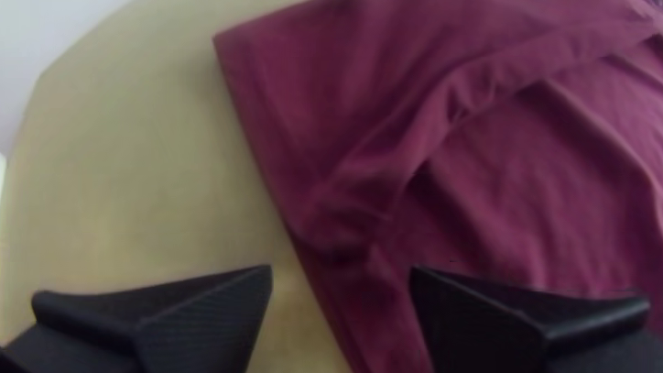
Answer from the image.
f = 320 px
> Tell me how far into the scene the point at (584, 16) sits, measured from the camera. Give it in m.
0.165 m
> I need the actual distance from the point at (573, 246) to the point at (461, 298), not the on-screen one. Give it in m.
0.087 m
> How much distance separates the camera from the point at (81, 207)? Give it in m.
0.168 m
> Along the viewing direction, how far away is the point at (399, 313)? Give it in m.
0.114 m
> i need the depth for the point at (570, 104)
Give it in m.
0.140 m
